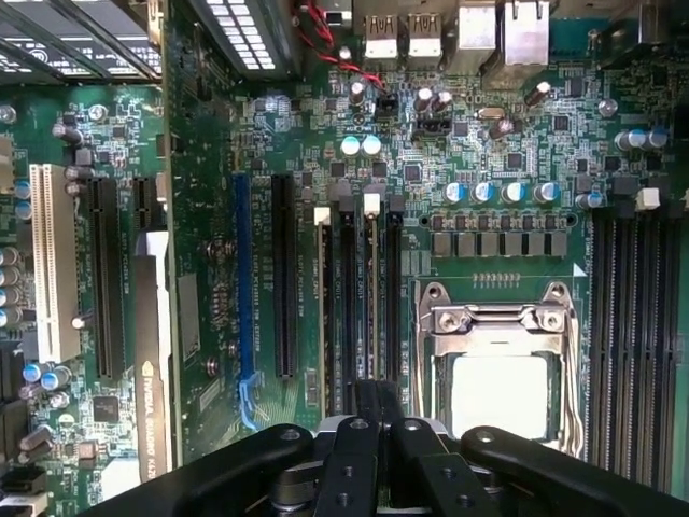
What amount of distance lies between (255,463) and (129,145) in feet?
0.523

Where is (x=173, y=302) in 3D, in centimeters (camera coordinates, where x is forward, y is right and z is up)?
(12.4, -5.0, -1.1)

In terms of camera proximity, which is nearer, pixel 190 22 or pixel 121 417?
pixel 190 22

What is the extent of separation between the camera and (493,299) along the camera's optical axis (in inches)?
7.58

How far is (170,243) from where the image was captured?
0.403 ft

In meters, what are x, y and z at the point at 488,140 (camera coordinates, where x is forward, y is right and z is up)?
(0.189, 0.065, 0.055)

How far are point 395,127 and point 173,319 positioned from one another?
0.124 m

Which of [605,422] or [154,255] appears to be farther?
[605,422]

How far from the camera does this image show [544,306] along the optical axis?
0.189m

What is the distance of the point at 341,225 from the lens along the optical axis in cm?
18.4

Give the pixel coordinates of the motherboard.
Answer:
(215, 163)

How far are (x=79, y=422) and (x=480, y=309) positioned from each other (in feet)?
0.639

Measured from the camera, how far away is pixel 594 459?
195 millimetres

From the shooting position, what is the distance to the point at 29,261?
0.630 ft

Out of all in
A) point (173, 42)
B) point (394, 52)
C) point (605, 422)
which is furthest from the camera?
point (605, 422)

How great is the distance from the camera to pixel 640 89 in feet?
0.615

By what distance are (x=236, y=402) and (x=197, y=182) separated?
0.095 meters

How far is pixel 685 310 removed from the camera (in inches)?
7.57
